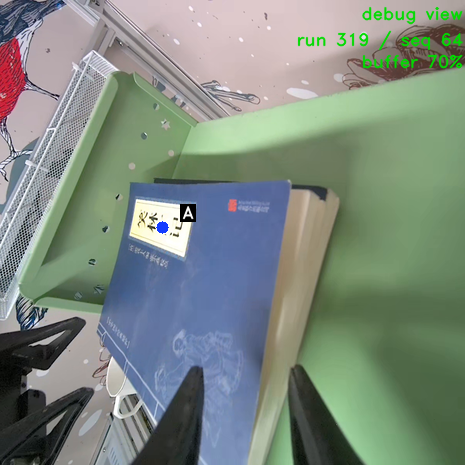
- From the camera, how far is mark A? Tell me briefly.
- In camera coordinates, mark A has a depth of 18.1 centimetres.
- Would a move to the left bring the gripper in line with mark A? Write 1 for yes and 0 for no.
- 1
